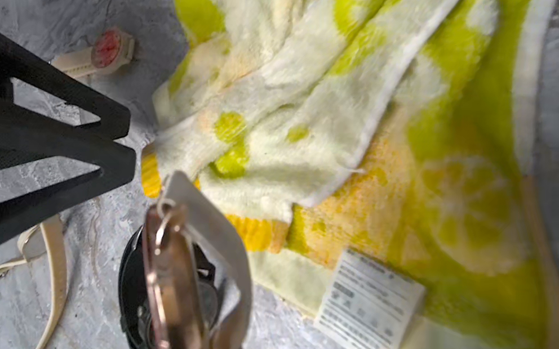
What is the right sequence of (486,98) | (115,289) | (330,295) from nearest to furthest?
(486,98) → (330,295) → (115,289)

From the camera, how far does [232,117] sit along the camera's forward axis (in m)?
0.171

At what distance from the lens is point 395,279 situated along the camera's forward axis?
0.159 meters

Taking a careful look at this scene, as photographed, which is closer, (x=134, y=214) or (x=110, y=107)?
(x=110, y=107)

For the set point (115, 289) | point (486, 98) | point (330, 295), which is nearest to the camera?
point (486, 98)

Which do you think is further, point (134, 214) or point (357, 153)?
point (134, 214)

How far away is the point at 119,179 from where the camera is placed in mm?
163

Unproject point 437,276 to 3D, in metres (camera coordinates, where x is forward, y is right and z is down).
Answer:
(0.155, 0.055, 0.034)

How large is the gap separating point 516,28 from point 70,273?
0.283 m

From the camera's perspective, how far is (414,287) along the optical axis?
15.7 cm

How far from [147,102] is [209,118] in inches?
3.35

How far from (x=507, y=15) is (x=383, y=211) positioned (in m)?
0.080

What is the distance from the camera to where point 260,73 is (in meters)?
0.173

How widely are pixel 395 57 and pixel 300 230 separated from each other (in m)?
0.080

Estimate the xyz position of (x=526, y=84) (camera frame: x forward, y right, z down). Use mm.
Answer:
(151, 85, -31)

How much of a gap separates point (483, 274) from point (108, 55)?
24.0 cm

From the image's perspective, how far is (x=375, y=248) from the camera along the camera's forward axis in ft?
0.543

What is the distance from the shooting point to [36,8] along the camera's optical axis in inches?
13.06

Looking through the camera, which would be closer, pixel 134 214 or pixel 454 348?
pixel 454 348

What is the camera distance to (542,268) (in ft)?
0.455

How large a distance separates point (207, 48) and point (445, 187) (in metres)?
0.130

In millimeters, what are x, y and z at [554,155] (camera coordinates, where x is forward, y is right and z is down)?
(146, 90, -7)

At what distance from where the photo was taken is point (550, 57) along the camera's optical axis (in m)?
0.150
